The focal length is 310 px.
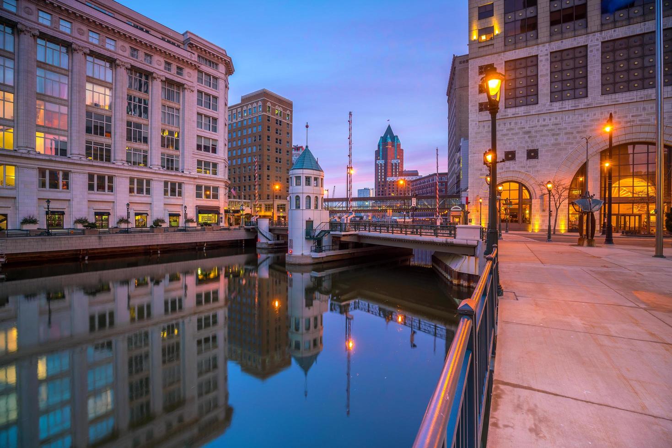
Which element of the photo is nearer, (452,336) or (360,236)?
(452,336)

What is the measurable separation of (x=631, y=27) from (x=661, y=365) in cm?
6118

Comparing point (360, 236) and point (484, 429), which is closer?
point (484, 429)

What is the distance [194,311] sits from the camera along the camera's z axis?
65.8 feet

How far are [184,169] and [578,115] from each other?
63.6 m

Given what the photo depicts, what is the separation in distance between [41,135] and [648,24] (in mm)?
82548

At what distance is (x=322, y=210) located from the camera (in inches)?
1545

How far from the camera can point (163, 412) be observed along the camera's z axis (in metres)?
10.2

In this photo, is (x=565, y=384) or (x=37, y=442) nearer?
(x=565, y=384)

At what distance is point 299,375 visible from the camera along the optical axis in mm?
12672

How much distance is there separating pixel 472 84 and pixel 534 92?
9623 millimetres

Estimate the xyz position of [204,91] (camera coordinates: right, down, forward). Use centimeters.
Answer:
(-2438, -2467, 5744)

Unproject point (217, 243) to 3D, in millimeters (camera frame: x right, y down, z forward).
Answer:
(-20292, 3343, 53188)

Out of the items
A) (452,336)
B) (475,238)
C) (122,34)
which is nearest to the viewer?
(452,336)

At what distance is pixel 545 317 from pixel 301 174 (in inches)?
1318

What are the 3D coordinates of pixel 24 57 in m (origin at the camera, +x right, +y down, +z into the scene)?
(-38.27, -20.52, 38.06)

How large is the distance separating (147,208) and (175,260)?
15.4 metres

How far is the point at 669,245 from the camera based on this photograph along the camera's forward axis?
24.4 metres

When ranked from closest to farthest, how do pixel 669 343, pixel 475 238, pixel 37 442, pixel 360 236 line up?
pixel 669 343 → pixel 37 442 → pixel 475 238 → pixel 360 236

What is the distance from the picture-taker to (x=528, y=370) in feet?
14.9

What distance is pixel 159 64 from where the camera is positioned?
5119 centimetres

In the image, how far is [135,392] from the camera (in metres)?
11.0

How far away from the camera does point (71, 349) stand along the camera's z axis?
1383cm
